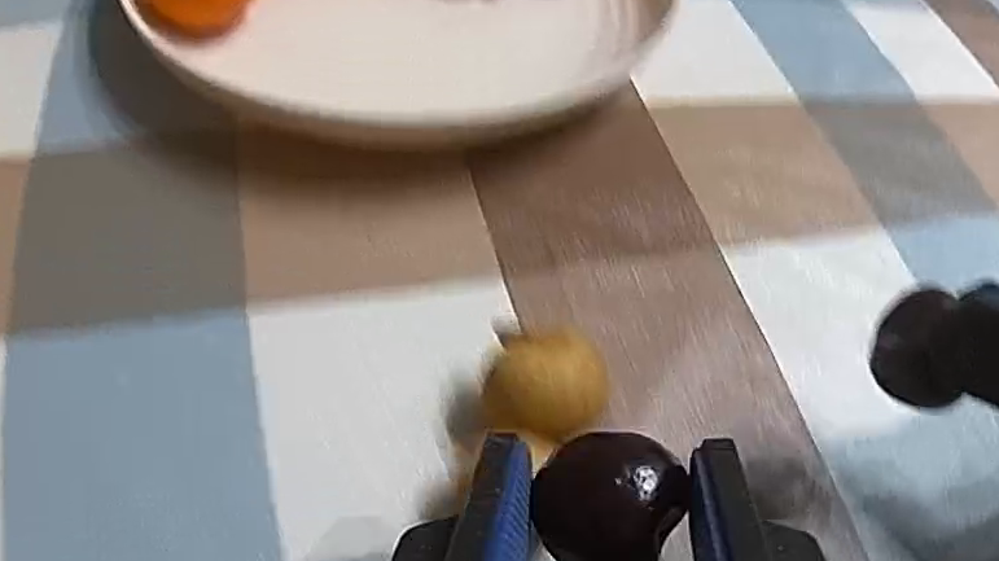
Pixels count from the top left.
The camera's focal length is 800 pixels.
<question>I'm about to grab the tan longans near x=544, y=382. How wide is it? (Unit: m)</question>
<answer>around 0.026 m</answer>
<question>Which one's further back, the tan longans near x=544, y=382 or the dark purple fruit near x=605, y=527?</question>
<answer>the tan longans</answer>
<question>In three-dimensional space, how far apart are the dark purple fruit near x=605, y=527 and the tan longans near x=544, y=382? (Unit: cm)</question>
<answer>around 4.9 cm</answer>
